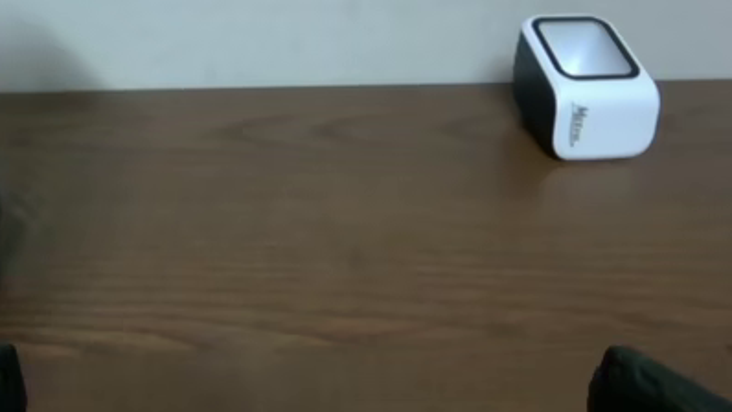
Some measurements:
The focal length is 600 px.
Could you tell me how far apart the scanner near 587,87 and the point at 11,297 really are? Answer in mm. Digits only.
420
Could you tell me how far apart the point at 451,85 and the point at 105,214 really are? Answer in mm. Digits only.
363
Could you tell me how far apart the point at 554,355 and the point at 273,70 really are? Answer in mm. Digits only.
372
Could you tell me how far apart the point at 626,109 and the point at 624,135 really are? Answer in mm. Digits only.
24
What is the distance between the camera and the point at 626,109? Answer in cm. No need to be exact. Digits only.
47
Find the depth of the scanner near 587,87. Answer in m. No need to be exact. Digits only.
0.46
